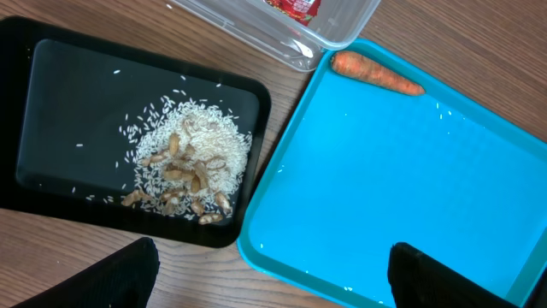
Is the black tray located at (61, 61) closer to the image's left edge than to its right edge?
yes
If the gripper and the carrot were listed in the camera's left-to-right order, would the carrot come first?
no
